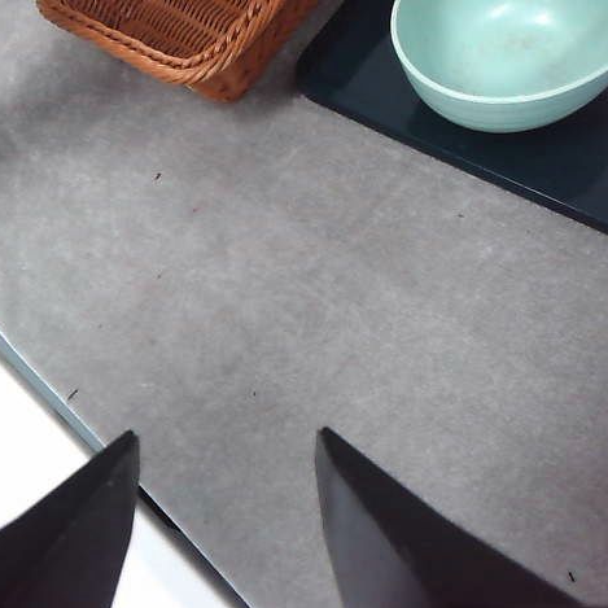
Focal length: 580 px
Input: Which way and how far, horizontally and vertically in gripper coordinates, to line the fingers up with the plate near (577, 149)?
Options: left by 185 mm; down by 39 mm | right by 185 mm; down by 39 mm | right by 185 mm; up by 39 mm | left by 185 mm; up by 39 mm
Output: right by 185 mm; up by 39 mm
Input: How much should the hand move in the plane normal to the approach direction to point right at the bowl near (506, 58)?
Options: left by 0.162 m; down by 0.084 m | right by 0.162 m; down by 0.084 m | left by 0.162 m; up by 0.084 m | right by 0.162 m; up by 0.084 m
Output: right by 0.162 m; up by 0.084 m
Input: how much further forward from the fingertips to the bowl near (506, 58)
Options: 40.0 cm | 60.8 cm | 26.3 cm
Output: 26.3 cm
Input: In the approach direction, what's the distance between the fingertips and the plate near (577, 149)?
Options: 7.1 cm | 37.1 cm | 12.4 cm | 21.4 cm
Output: 21.4 cm
